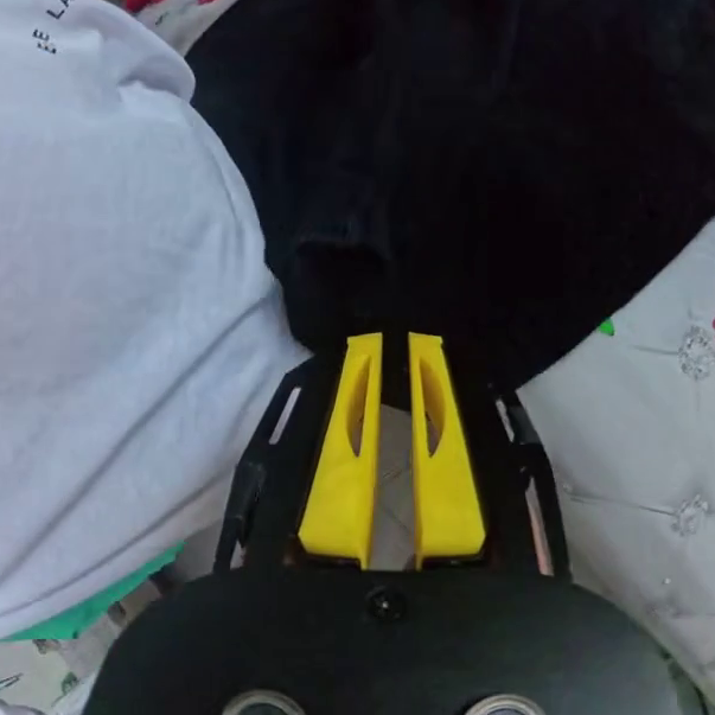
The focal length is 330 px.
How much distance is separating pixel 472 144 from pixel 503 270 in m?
0.09

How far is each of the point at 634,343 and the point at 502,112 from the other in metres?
0.17

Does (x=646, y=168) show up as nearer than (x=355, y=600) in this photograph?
No

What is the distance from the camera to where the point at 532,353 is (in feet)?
0.62

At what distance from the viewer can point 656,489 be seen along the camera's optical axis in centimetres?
16.1

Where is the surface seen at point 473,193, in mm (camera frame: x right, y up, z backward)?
(73, 104, -187)

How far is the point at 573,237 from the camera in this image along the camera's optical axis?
168 millimetres

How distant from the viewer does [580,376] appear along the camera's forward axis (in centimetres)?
17.9

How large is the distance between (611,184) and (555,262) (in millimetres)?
66

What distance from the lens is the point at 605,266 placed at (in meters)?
0.16

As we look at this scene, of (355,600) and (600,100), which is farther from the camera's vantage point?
(600,100)

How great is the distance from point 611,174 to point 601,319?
94mm

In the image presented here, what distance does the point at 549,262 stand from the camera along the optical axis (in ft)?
0.58

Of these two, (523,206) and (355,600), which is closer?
(355,600)

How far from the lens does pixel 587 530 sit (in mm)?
190

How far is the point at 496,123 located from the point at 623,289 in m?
0.13

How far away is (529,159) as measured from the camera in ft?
0.56

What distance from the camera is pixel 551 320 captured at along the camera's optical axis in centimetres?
18.2

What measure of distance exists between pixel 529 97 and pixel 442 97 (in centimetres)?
5.9

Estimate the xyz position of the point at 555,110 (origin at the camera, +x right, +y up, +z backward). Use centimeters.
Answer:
(12.8, 16.0, -15.5)

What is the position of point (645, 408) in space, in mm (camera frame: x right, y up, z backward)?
(184, -35, -163)
